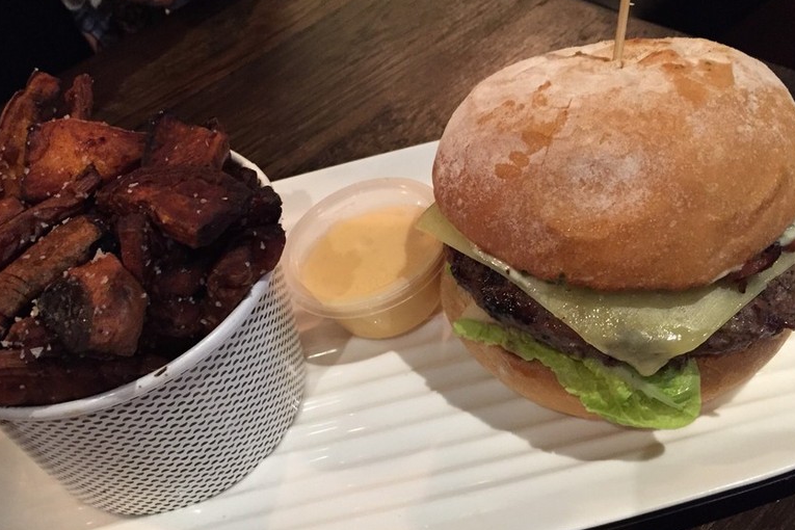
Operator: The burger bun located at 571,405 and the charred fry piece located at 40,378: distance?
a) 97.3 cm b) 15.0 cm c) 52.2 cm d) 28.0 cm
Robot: b
